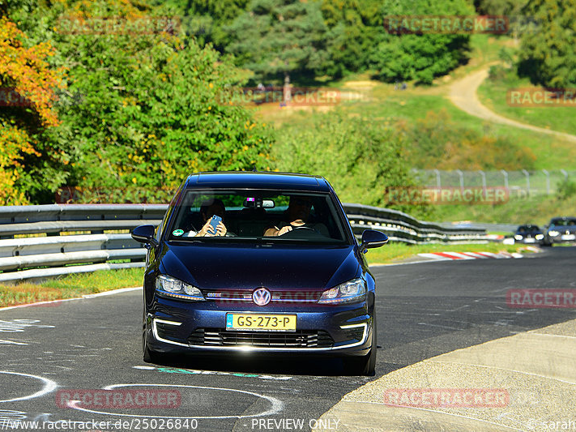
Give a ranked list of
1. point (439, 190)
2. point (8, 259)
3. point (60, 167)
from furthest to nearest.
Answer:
point (439, 190) > point (60, 167) > point (8, 259)

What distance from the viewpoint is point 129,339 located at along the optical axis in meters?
8.75

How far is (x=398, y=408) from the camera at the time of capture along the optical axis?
242 inches

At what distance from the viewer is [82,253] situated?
45.3 ft

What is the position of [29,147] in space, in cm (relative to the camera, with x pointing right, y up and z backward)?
(-648, 171, -2463)

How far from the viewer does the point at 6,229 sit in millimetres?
12403

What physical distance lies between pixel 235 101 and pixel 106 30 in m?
6.19

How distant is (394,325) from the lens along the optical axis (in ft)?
34.2

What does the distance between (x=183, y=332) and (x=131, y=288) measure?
22.7 ft

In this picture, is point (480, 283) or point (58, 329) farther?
point (480, 283)

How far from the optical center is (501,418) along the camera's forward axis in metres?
6.08

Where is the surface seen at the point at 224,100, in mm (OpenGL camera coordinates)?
(-2061, 3705, -31580)

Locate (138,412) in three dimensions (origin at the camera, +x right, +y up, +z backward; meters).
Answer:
(-0.88, -1.15, -5.73)

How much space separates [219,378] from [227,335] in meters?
0.32

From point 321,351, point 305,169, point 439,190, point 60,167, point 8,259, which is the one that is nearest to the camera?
point 321,351

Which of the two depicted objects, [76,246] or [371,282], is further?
[76,246]

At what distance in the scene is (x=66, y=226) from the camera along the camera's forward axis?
13548 mm

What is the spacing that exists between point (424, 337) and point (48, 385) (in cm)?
425

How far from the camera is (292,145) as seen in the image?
4484cm

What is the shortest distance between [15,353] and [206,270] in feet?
6.15

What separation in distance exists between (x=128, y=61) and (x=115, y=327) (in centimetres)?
2565

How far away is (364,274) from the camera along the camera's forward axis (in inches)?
291

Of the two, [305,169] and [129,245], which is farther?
[305,169]
